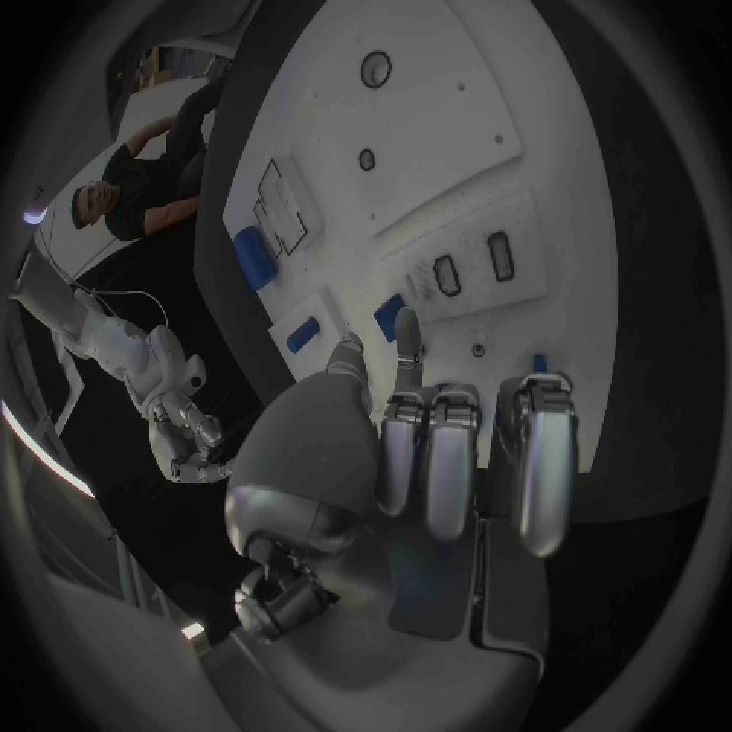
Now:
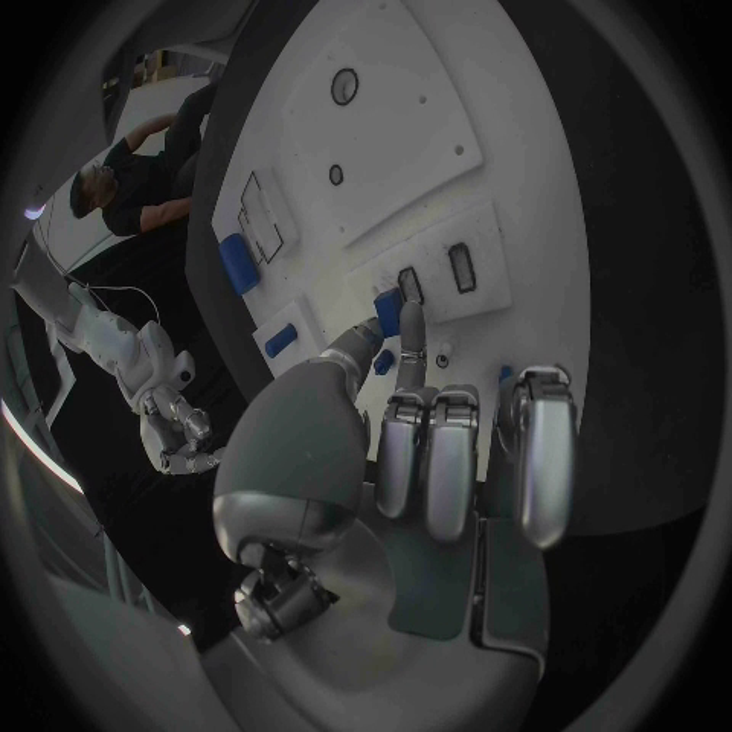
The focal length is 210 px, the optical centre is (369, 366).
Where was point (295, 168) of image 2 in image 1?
[318, 155]
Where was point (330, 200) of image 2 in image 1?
[359, 186]
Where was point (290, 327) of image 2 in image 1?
[312, 320]
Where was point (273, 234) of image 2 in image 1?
[294, 224]
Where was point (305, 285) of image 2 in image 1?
[329, 277]
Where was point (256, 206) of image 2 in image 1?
[276, 196]
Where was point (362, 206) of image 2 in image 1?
[396, 192]
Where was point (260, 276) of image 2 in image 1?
[277, 270]
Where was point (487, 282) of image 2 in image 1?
[525, 271]
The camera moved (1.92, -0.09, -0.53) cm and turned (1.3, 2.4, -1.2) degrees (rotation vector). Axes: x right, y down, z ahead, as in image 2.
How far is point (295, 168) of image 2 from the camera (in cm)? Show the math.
In image 1: (318, 155)
Lens distortion: too large to triangulate
Estimated depth ≈ 14.4 cm
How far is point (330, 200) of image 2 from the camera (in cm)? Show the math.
In image 1: (359, 186)
Lens distortion: too large to triangulate
Estimated depth ≈ 13.6 cm
